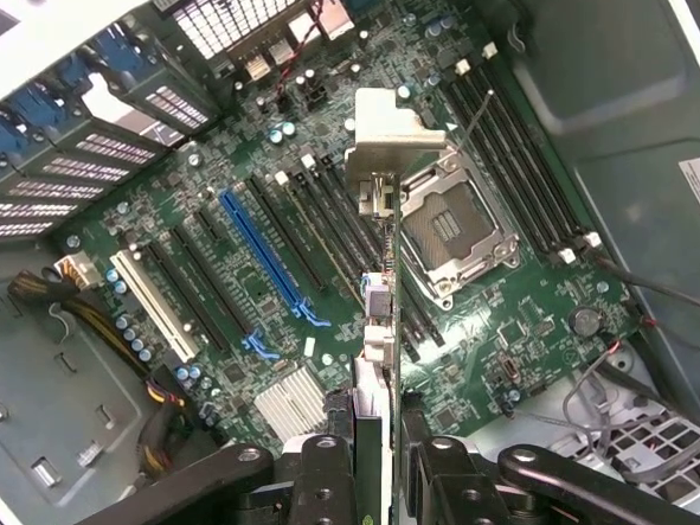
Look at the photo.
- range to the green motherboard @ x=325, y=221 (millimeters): 318
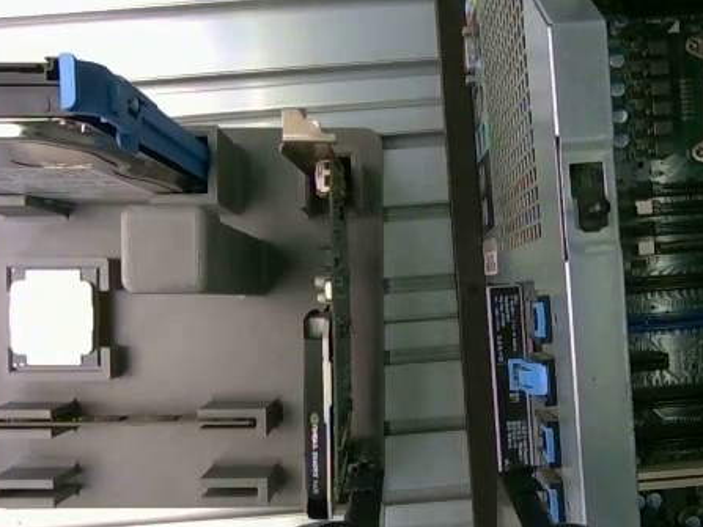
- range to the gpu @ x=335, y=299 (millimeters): 266
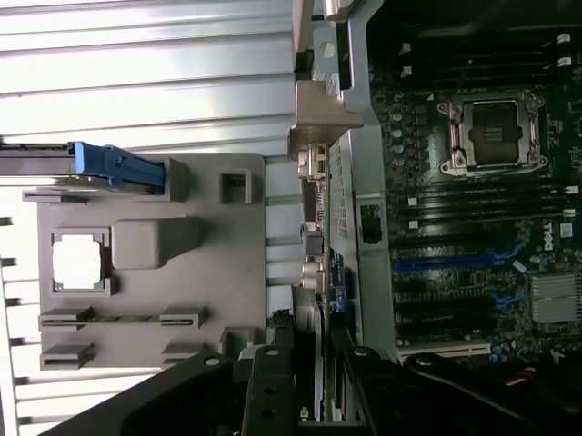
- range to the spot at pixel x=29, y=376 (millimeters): 356
